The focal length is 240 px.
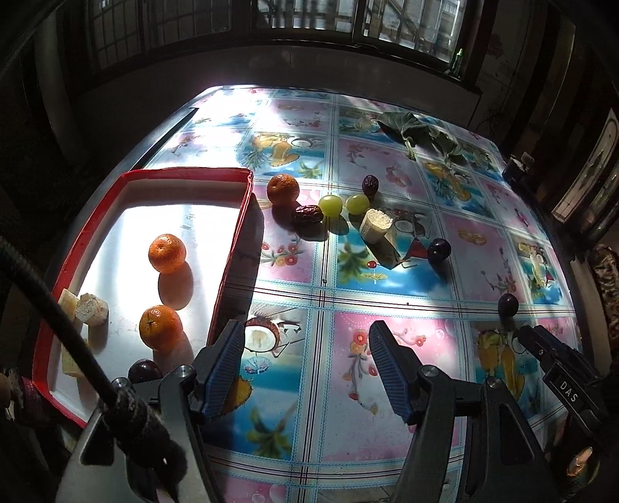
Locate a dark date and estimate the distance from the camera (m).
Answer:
(370, 183), 0.272 m

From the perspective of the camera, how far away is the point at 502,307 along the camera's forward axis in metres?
0.200

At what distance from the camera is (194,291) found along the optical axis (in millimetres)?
196

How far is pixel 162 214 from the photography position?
24.2 centimetres

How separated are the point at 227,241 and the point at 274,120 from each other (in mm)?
300

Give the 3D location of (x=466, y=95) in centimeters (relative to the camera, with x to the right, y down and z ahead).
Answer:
(93.3, -97.0, 89.9)

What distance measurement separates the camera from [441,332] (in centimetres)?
19.4

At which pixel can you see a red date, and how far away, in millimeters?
[308,214], 237 millimeters

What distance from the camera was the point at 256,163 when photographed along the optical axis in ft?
1.014

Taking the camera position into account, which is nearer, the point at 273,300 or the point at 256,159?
the point at 273,300

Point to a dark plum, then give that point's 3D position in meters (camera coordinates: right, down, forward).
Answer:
(144,370), at (-0.119, 0.079, 0.131)

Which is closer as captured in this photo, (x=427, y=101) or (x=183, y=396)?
(x=183, y=396)

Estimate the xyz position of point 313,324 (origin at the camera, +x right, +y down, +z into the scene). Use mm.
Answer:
(5, 51, 192)

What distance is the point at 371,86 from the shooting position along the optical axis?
3.196ft

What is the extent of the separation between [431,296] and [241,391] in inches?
7.62

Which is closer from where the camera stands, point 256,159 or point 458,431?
point 458,431

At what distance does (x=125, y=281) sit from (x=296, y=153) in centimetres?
28.3

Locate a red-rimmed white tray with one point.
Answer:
[229,245]

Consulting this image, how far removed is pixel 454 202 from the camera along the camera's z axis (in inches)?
11.96

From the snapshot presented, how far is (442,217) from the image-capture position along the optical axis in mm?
280

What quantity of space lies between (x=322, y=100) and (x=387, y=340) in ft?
1.721
